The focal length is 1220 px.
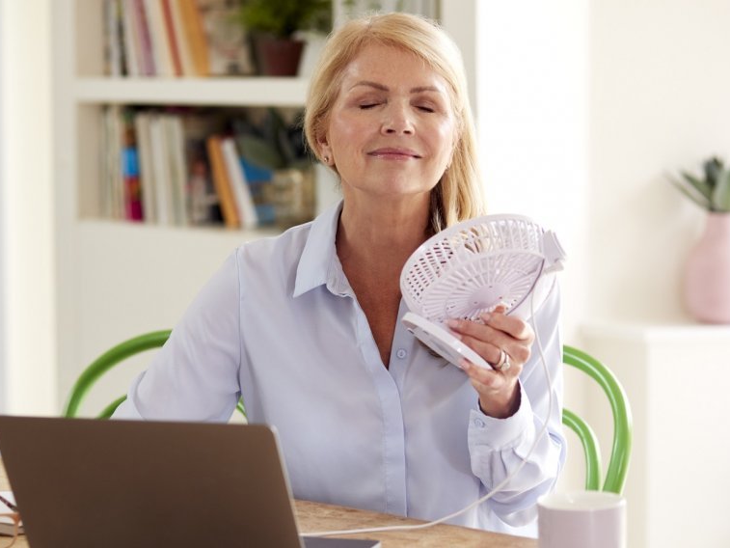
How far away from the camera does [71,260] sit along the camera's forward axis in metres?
3.58

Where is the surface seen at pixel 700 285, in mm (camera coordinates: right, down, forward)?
(762, 25, 2781)

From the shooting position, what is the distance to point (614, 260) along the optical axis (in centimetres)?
287

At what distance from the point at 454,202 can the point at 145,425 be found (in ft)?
2.34

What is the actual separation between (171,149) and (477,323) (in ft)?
6.98

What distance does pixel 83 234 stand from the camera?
3538 mm

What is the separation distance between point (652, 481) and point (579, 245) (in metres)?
0.55

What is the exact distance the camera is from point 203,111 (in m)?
3.52

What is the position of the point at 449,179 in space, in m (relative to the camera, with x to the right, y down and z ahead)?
(0.12, -0.13, 1.73)

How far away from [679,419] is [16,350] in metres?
2.09

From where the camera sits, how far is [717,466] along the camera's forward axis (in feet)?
9.08

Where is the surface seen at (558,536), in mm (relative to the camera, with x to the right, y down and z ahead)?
(181, 246, 1144)

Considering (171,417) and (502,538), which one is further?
(171,417)

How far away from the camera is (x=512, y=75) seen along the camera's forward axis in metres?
2.59

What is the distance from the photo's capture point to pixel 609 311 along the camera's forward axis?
9.45 ft

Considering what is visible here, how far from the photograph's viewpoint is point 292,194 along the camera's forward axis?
315cm

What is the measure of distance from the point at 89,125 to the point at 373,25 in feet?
6.67

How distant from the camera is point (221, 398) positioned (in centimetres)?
173

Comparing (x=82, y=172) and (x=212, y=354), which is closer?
(x=212, y=354)

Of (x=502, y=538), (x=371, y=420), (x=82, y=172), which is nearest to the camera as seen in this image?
(x=502, y=538)

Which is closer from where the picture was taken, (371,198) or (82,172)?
(371,198)

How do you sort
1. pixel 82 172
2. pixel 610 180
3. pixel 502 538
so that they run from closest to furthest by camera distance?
pixel 502 538 → pixel 610 180 → pixel 82 172

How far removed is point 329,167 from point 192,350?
0.34 m
